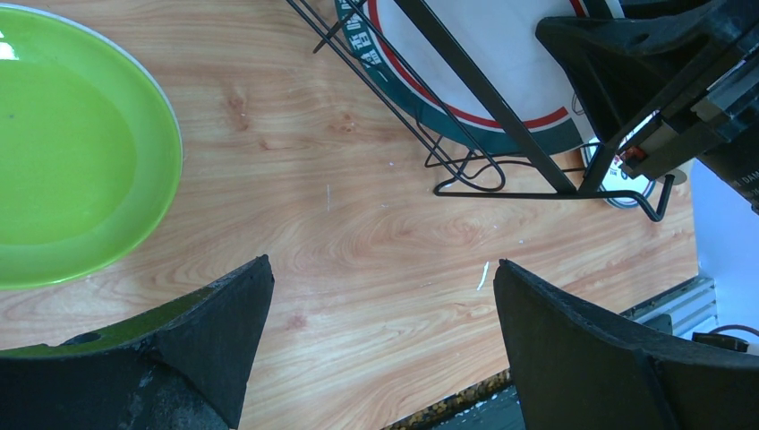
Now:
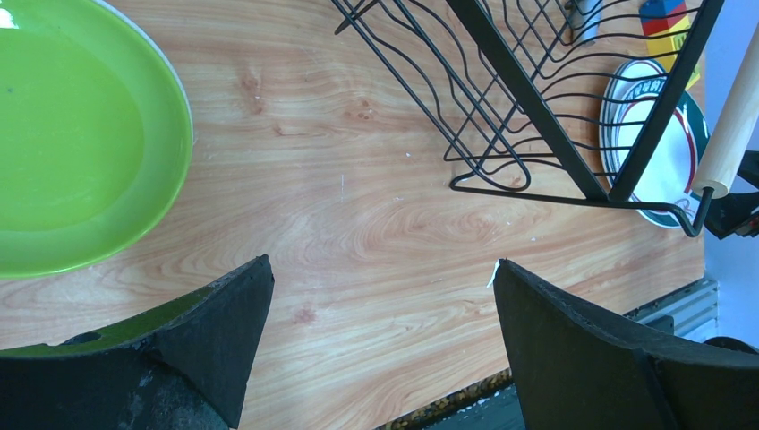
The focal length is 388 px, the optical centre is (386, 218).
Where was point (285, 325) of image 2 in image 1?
[277, 331]
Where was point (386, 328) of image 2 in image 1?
[378, 332]
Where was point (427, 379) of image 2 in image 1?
[422, 383]
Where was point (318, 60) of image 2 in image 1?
[300, 78]
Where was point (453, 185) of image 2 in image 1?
[437, 191]
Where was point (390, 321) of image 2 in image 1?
[382, 325]
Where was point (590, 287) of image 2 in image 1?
[582, 287]
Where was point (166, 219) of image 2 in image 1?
[160, 232]
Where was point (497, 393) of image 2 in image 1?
[494, 396]
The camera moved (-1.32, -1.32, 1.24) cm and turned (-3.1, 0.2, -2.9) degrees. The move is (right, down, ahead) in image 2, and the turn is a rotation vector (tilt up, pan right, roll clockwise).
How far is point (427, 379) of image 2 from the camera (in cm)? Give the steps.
Same point in image 1: (422, 383)
Lens distortion: small
With the camera's turn undone = (422, 383) rotated by (3.1, -0.2, 2.9) degrees = (412, 360)
Parallax in y = 360 - 379 = -19 px
Pixels from centre = 360 - 218 = 142 px
Depth = (focal length * move down - pixels from centre * move ahead) / parallax = (388 * (-1.32) - 142 * 1.24) / (-19) = (-512.16 - 176.08) / (-19) = -688.24 / (-19) = 36.2 cm
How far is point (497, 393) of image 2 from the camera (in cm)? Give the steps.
Same point in image 1: (494, 396)
Lens distortion: small
With the camera's turn undone = (494, 396) rotated by (3.1, -0.2, 2.9) degrees = (482, 376)
Parallax in y = 376 - 393 = -17 px
Pixels from centre = 376 - 218 = 158 px
Depth = (focal length * move down - pixels from centre * move ahead) / parallax = (388 * (-1.32) - 158 * 1.24) / (-17) = (-512.16 - 195.92) / (-17) = -708.08 / (-17) = 41.7 cm
